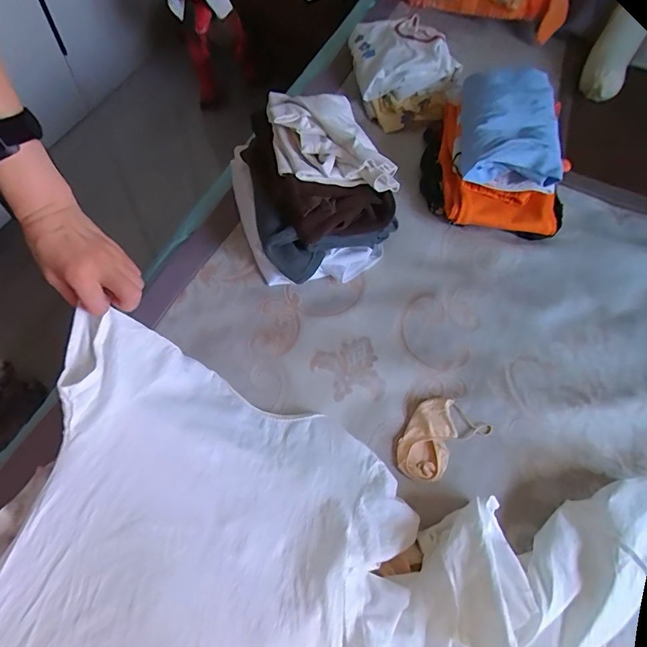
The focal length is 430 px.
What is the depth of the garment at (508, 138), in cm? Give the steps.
Opposite edges: (508, 68), (508, 191)
Physical size ≈ 20.3 cm
Apparent size = 191 − 68 = 123 px
Depth = focal length × physical size / apparent size = 430 × 20.3 / 123 = 71.0 cm
